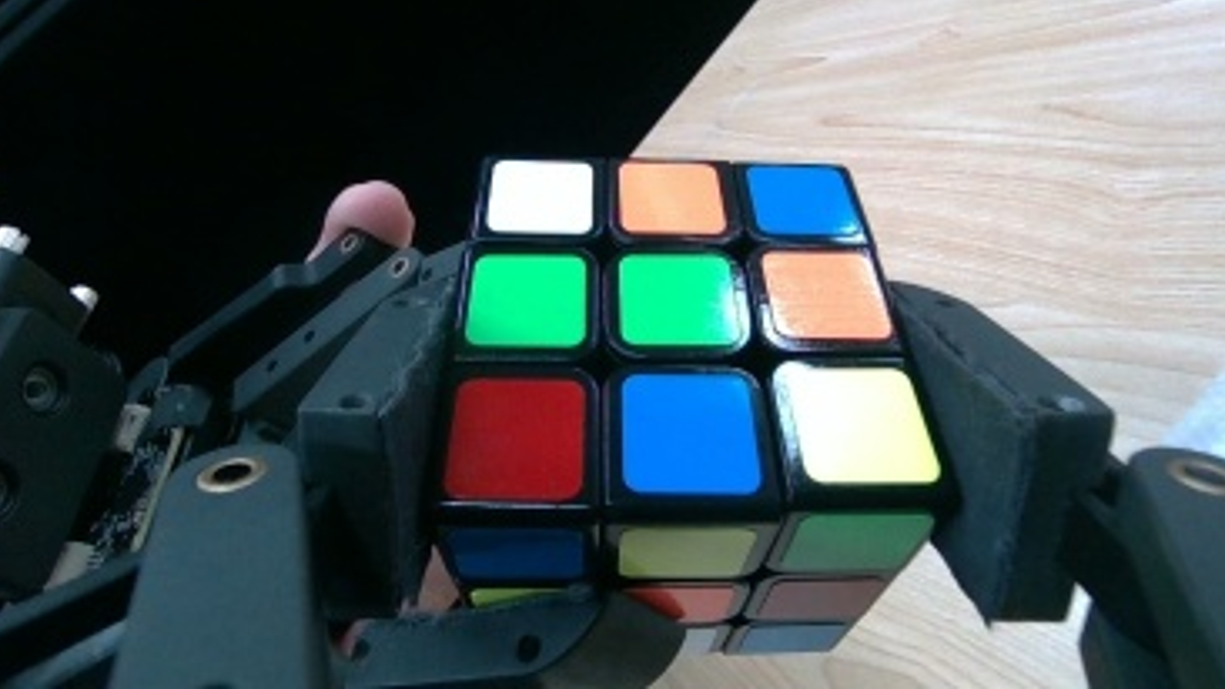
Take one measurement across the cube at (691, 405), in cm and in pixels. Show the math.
True span ≈ 5.3 cm
Endpoints: (444, 396), (932, 415)
Span in pixels = √((932 - 444)² + (415 - 396)²) = 488 px
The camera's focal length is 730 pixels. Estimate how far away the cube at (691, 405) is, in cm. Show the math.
Depth = focal length × true span / span in pixels = 730 × 5.3 / 488 = 7.9 cm
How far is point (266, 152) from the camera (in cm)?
93.9
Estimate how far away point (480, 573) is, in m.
0.079
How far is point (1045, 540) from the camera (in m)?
0.067
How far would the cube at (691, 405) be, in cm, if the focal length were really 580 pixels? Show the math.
Depth = focal length × true span / span in pixels = 580 × 5.3 / 488 = 6.3 cm
